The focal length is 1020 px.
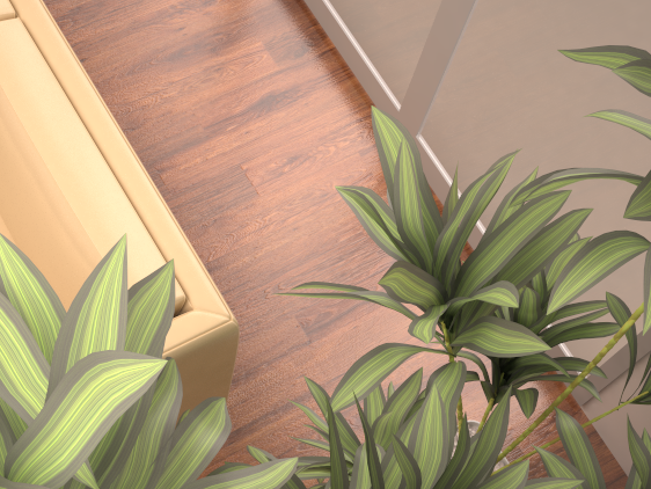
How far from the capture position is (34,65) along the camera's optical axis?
237cm

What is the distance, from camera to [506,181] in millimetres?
2962

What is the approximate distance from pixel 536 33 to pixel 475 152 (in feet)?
1.69

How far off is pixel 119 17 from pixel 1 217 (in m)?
1.09

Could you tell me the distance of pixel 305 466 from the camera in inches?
84.8

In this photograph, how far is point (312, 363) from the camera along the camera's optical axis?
3026mm

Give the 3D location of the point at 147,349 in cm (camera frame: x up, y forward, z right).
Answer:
(-11, 107, -19)

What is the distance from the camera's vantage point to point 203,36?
138 inches

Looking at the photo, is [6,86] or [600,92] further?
[600,92]

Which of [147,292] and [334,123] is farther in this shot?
[334,123]

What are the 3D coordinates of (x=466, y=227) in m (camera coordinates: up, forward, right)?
(0.03, 1.70, 0.23)

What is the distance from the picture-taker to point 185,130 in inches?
131

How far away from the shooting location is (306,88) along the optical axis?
347 centimetres

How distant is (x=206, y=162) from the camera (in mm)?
3281

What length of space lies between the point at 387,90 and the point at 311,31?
395mm

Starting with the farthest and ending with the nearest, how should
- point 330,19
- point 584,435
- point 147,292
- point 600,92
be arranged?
point 330,19 → point 600,92 → point 584,435 → point 147,292

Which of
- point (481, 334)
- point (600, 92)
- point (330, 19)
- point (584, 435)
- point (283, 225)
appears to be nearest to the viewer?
point (481, 334)

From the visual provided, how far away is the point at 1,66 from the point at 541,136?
1.34 m

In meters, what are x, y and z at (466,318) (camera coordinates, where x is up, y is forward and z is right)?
(-0.13, 1.85, 0.25)

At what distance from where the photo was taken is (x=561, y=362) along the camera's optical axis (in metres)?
2.09

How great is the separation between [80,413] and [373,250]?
2.42 metres

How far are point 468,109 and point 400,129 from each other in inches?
52.9

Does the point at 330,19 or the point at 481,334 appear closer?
the point at 481,334
